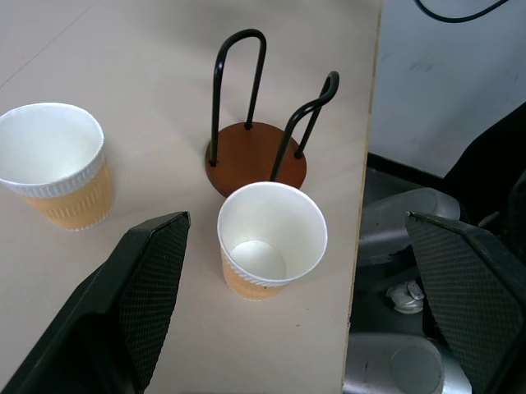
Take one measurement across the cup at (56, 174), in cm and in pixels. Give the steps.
Real size: about 9.2 cm
Edges: (56, 103), (56, 223)
Apparent size = 223 - 103 = 120 px
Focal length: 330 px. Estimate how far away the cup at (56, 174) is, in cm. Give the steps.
Depth = focal length * real size / apparent size = 330 * 9.2 / 120 = 25.3 cm
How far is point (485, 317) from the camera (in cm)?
6.8
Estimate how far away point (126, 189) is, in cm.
30.7
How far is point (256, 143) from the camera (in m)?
0.346
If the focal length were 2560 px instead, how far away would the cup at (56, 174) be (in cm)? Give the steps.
Depth = focal length * real size / apparent size = 2560 * 9.2 / 120 = 196.3 cm
